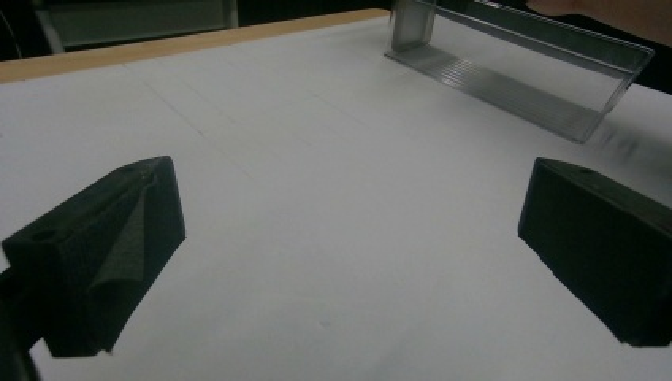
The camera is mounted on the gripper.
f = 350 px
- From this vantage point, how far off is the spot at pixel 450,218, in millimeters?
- Approx. 234 mm.
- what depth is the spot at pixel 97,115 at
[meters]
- Approx. 0.274 m.
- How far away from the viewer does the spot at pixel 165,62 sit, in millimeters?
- Approx. 359 mm.
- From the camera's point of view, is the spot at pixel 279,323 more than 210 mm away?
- No.
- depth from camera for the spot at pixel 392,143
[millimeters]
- Approx. 295 mm.
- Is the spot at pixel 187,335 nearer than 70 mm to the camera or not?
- No.
